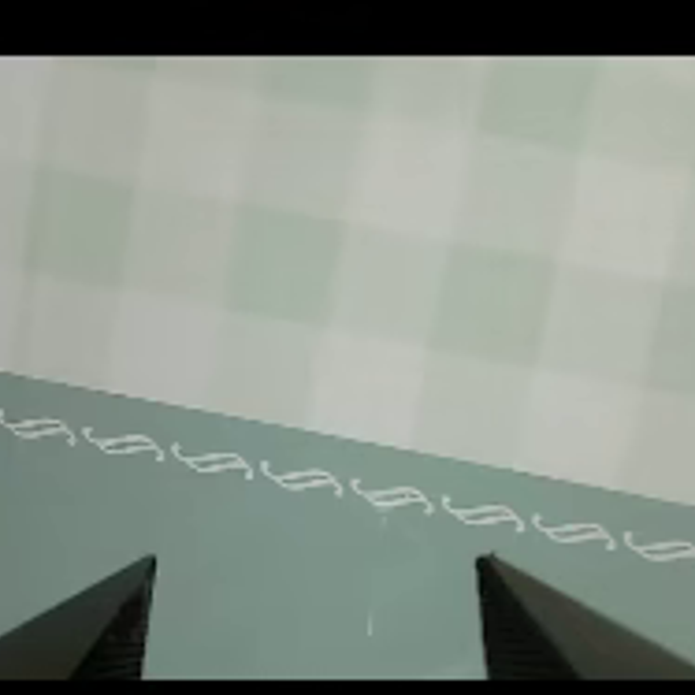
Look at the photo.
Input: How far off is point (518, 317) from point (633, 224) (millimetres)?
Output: 54 millimetres
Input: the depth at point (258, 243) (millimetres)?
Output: 332 millimetres
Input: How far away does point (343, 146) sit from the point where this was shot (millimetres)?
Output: 330 millimetres
